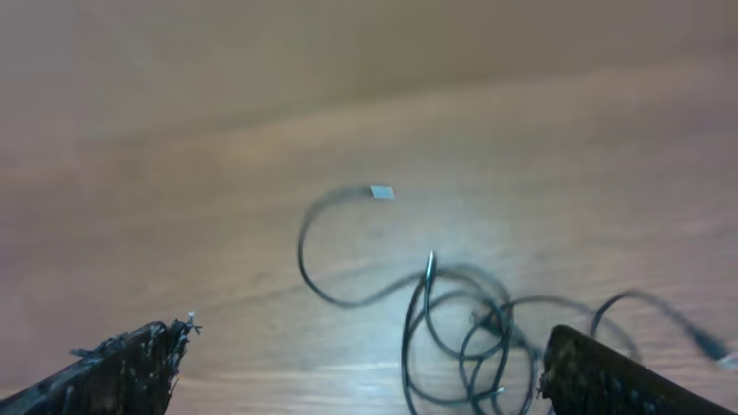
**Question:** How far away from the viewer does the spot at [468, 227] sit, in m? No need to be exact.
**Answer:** 0.48 meters

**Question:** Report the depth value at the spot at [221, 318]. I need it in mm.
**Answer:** 489 millimeters

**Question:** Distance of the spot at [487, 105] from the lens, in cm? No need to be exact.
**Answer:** 54 centimeters

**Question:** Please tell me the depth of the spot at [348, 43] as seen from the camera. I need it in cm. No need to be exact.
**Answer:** 48 centimeters

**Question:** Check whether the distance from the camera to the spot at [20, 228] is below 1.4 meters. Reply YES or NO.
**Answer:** YES

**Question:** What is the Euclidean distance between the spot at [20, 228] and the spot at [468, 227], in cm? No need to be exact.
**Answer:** 70 centimeters

